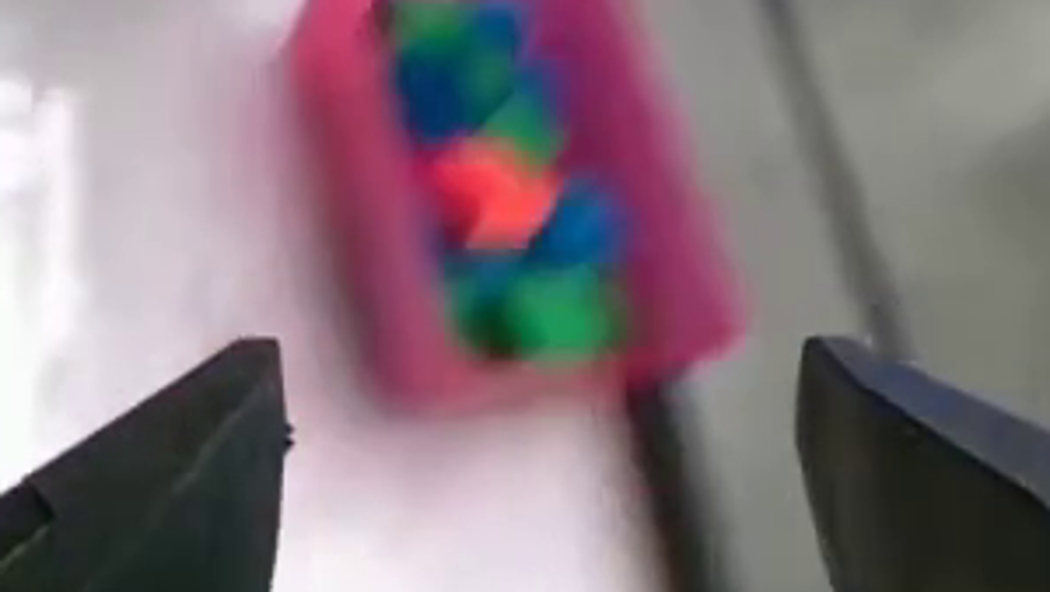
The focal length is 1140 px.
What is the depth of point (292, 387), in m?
0.39
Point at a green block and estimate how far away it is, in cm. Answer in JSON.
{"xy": [558, 306], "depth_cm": 38.6}
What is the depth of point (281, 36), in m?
0.46
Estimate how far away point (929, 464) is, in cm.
8.2
